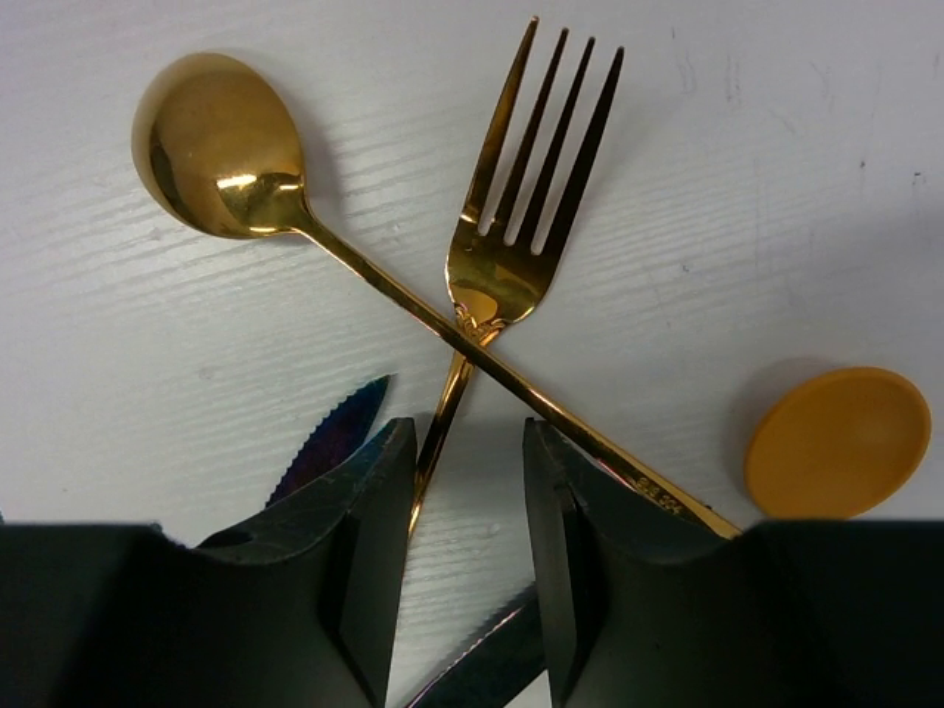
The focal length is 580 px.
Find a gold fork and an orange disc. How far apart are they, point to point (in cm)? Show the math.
Gold fork: pixel (494, 278), depth ≈ 14.3 cm
Orange disc: pixel (840, 443), depth ≈ 13.7 cm
Offset across the image ≈ 9.1 cm
Depth offset = 14.3 - 13.7 = 0.6 cm
Total distance = √(offset across the image² + depth offset²) = √(9.1² + 0.6²) = 9.1 cm
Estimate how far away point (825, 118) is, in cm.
13.2
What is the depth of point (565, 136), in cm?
13.8
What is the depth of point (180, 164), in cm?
14.3
